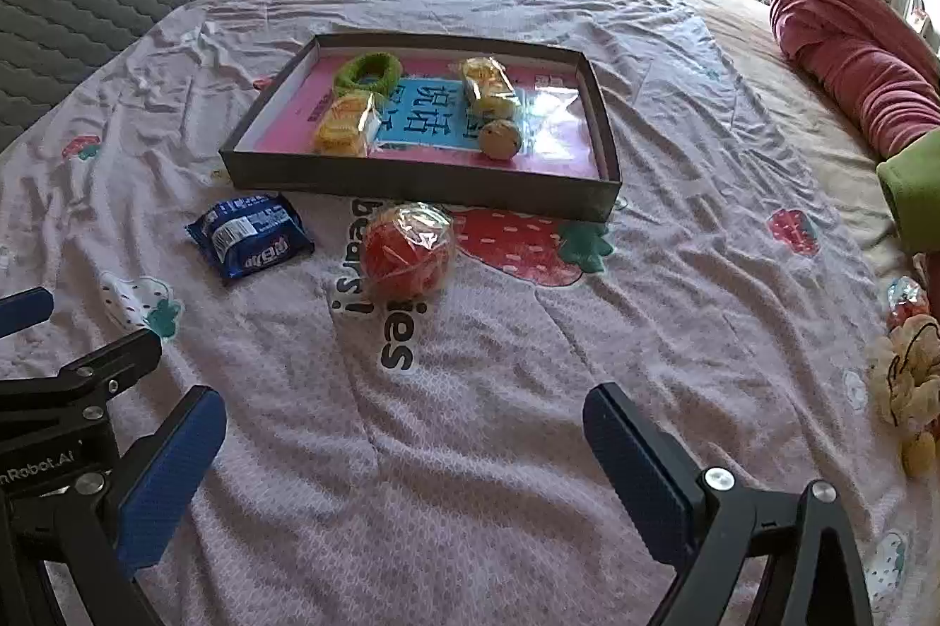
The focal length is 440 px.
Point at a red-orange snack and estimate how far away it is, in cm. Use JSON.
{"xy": [409, 242], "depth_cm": 21.5}
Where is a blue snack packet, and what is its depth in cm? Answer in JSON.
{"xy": [244, 236], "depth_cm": 26.3}
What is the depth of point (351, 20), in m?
0.52
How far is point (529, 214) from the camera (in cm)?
30.3
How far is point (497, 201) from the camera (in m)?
0.30
